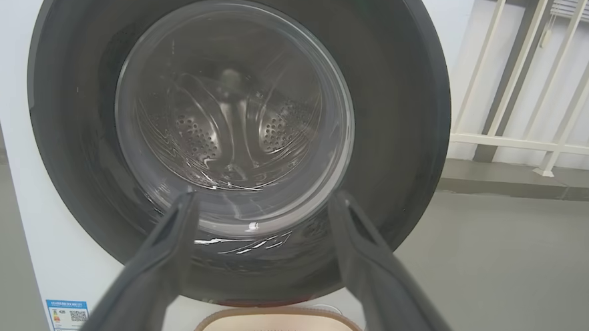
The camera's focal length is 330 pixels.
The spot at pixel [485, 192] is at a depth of 1.514m.
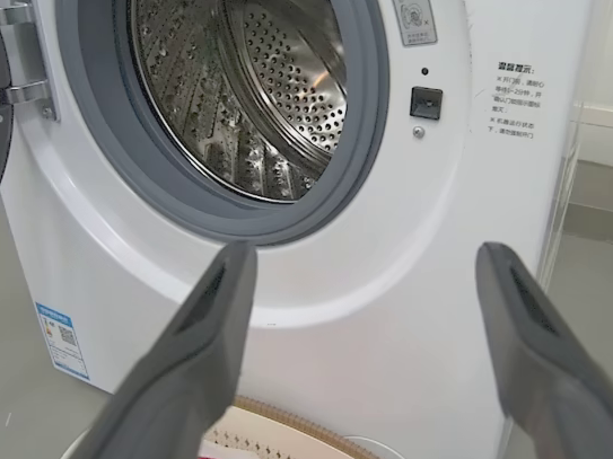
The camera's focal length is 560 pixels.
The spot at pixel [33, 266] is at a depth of 0.691m.
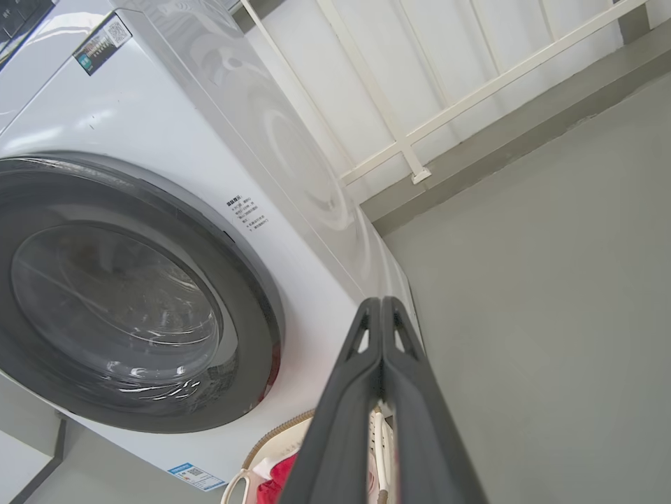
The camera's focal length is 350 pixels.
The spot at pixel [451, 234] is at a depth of 0.969m.
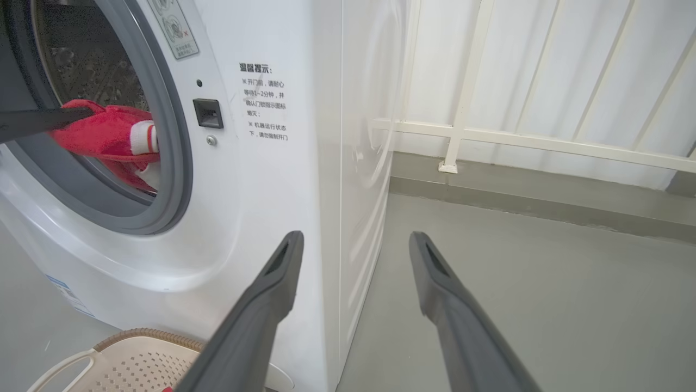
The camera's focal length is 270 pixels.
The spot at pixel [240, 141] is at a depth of 0.188m.
